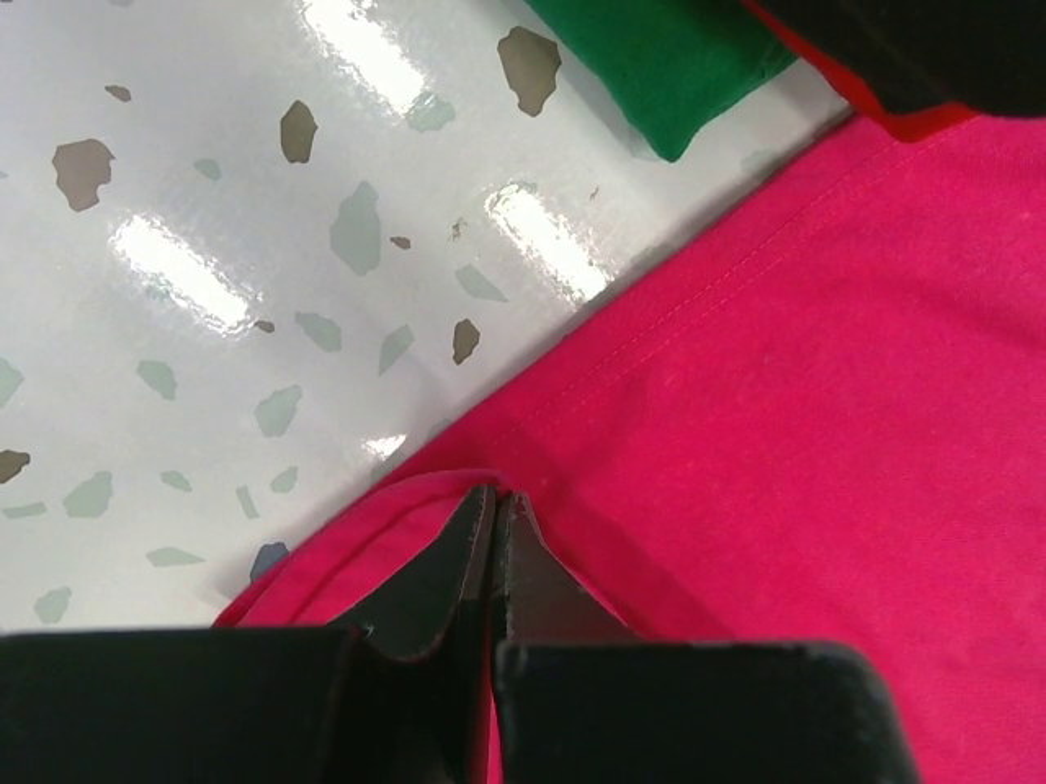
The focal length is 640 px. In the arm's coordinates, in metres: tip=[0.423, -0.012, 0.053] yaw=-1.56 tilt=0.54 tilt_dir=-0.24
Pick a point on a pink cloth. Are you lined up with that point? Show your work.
Pink cloth: at (786, 445)
Where the gripper would land: (484, 440)
Offset right in the picture ≈ 0.096 m
Offset up in the picture ≈ -0.007 m
Picture right, in the arm's axes = (cos(yaw), sin(yaw)) = (cos(-1.56), sin(-1.56)) = (0.011, -1.000)
Picture up, in the arm's axes = (-sin(yaw), cos(yaw)) = (1.000, 0.011)
Move = offset right · picture right + offset up · picture up = 0.096 · (0.011, -1.000) + (-0.007) · (1.000, 0.011) = (-0.006, -0.096) m
New position = tip + move = (0.423, -0.012) + (-0.006, -0.096) = (0.417, -0.108) m
Distance to move = √((-0.006)² + (-0.096)²) = 0.096 m
Lined up (within 0.02 m)? 0.096 ≥ 0.02, so no
